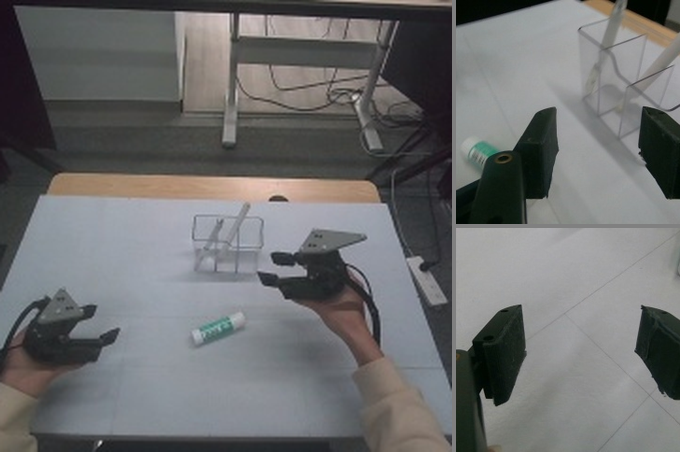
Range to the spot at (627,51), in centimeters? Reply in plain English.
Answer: Looking through the camera, the spot at (627,51) is about 20.6 cm away.
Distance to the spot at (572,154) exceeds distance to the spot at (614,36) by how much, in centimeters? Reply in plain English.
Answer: The additional distance from the camera to the spot at (572,154), beyond the spot at (614,36), is 4.2 cm.
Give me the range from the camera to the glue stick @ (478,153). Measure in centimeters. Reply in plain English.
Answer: The glue stick @ (478,153) has a depth from the camera of 20.8 cm.
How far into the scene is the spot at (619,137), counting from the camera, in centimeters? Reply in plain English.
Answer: The depth of the spot at (619,137) is 22.7 cm.
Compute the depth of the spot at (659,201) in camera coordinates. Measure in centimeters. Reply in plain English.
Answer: Measured from the camera, the spot at (659,201) is 18.2 cm away.
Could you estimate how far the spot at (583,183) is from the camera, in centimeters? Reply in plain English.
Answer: The picture puts the spot at (583,183) at a depth of 20.2 cm.
